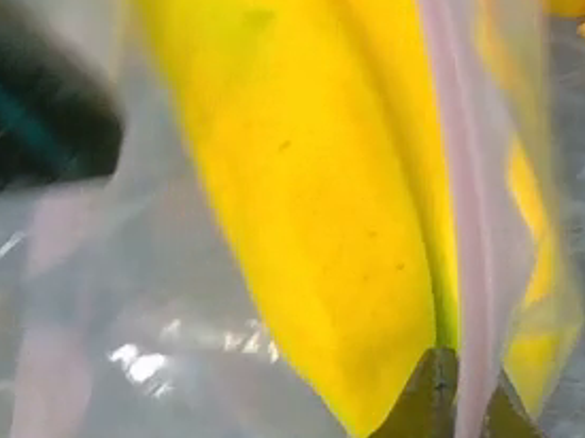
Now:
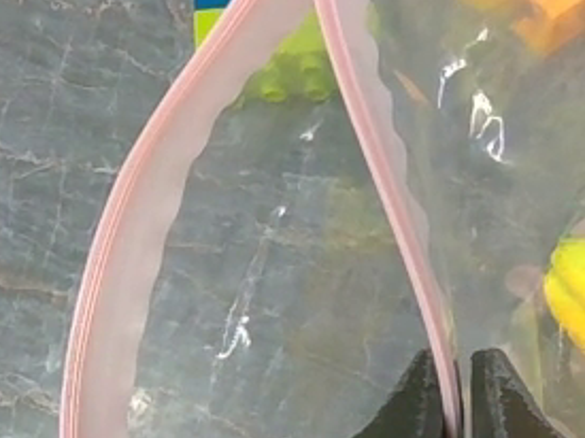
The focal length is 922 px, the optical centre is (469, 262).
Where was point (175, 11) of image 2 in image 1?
hidden
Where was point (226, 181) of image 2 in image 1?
hidden
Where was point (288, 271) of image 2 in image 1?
hidden
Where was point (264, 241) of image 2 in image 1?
hidden
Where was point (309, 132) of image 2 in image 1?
hidden
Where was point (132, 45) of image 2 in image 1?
hidden
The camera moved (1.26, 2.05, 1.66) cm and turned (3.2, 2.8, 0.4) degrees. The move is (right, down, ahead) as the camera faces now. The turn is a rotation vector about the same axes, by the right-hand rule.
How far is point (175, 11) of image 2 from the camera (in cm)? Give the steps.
Same point in image 1: hidden, so can't triangulate
Estimated depth ≈ 35.6 cm
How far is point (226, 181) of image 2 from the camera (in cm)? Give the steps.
Same point in image 1: hidden, so can't triangulate
Estimated depth ≈ 33.5 cm
